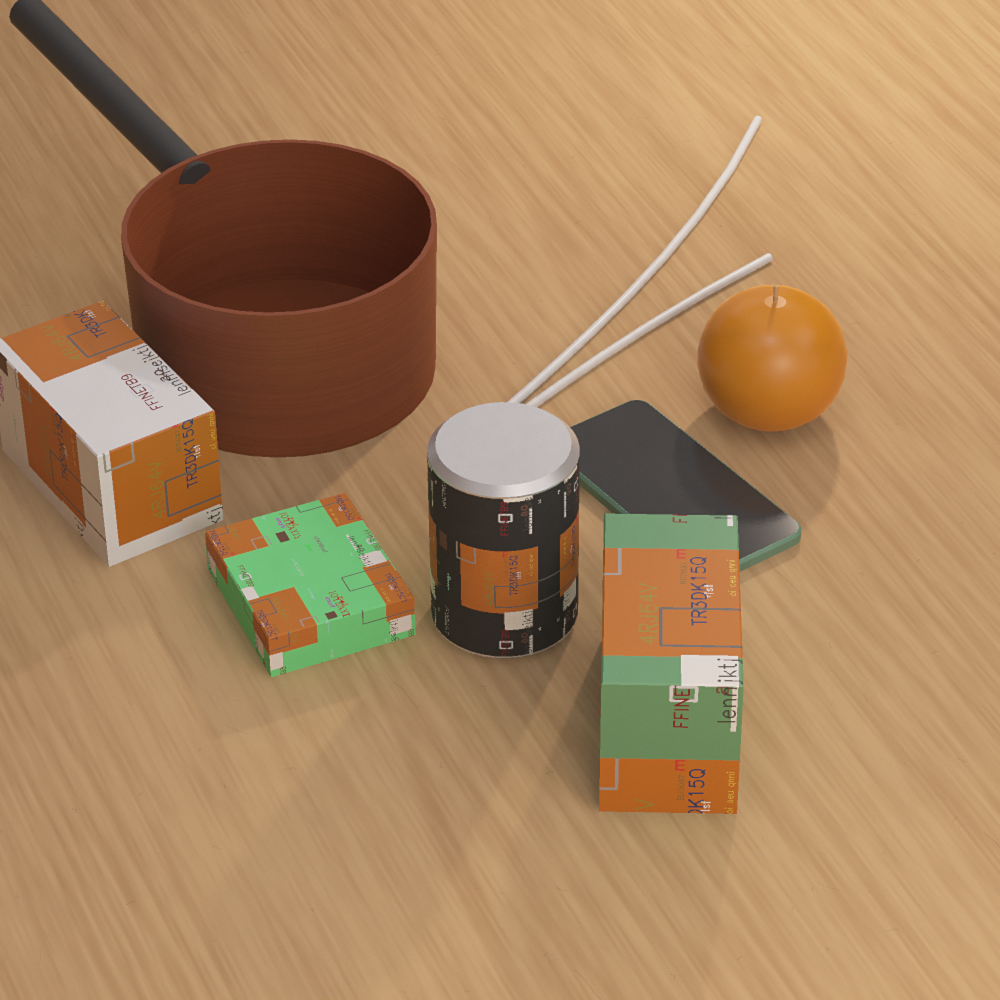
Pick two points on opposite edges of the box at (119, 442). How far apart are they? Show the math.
Real size ~ 14.2 cm
Edges: (19, 332), (198, 529)
Apparent size = sqrt((198 - 19)**2 + (529 - 332)**2) = 266 px
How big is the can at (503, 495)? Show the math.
Real size ~ 12.7 cm
Edges: (503, 402), (503, 658)
Apparent size = 658 - 402 = 256 px
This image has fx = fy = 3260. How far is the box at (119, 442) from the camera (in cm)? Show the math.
Distance = focal length * real size / apparent size = 3260 * 14.2 / 266 = 174.0 cm
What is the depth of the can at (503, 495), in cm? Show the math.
Distance = focal length * real size / apparent size = 3260 * 12.7 / 256 = 161.7 cm
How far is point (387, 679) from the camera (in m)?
1.611
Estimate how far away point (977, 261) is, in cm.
189.2
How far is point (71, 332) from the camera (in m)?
1.718
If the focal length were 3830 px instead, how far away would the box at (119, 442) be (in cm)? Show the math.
Distance = focal length * real size / apparent size = 3830 * 14.2 / 266 = 204.5 cm
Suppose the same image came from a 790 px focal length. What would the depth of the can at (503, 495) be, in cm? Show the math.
Distance = focal length * real size / apparent size = 790 * 12.7 / 256 = 39.2 cm
